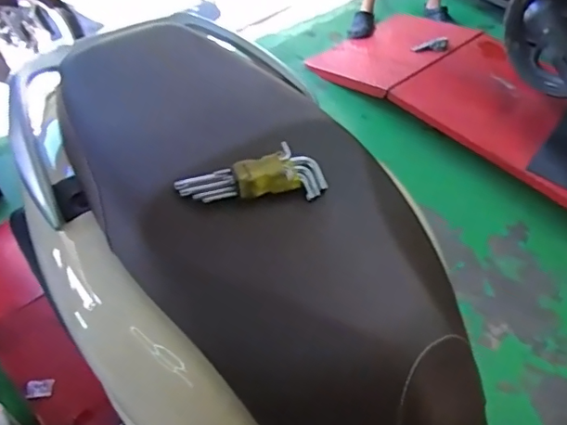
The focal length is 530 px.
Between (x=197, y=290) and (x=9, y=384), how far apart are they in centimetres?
78.6

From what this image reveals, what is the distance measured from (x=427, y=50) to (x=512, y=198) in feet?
2.688

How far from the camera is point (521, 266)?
1.777m

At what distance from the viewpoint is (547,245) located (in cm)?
200.5

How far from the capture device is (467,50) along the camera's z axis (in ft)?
7.984

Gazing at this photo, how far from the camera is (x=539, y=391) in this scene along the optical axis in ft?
4.945

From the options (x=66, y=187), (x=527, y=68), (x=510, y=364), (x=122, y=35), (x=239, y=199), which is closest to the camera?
(x=239, y=199)

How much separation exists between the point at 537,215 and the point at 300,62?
1205 mm

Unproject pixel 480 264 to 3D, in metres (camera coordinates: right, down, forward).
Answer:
(0.673, 0.179, 1.805)

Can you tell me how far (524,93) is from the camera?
2331 mm

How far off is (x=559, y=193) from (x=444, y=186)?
0.558 m

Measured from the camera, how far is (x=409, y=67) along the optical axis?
2.418 metres

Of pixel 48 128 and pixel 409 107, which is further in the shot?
pixel 409 107

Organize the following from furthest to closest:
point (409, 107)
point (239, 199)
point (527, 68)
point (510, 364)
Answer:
point (409, 107), point (527, 68), point (510, 364), point (239, 199)

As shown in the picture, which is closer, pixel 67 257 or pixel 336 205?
pixel 336 205

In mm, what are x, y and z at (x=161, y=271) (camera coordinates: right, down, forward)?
(-144, 70, 636)

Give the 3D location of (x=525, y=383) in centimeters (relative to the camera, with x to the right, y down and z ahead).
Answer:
(70.9, 50.1, 153.1)

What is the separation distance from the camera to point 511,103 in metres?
2.354

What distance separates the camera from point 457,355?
54.4cm

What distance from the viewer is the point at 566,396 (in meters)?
1.470

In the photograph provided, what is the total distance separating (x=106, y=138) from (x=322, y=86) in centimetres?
181.8

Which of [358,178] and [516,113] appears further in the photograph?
[516,113]

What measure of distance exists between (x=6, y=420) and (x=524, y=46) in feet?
6.866
